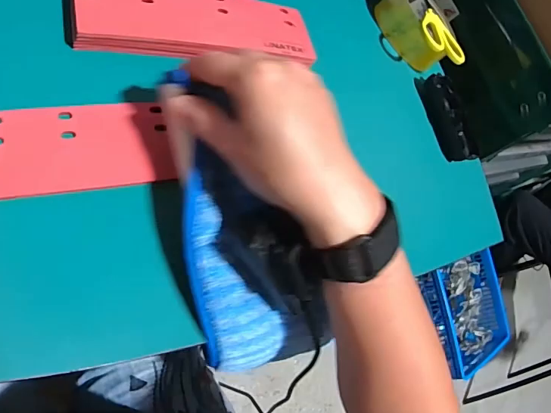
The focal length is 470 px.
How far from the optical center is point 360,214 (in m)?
0.247

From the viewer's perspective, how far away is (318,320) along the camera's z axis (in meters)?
0.330

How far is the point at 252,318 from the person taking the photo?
0.993 ft

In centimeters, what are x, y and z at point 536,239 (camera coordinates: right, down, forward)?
(84.6, 10.8, 131.3)

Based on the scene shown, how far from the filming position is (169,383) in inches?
19.17

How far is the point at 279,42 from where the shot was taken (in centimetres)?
40.5

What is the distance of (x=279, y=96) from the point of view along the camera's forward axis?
0.240 meters

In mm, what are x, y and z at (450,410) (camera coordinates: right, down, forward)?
(134, 142, 296)

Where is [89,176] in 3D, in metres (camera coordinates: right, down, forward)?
(-0.122, -0.020, 0.288)

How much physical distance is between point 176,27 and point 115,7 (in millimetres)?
52

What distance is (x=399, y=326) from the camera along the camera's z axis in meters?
0.268

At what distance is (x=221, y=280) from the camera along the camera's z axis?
11.34 inches

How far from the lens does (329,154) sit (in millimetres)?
247
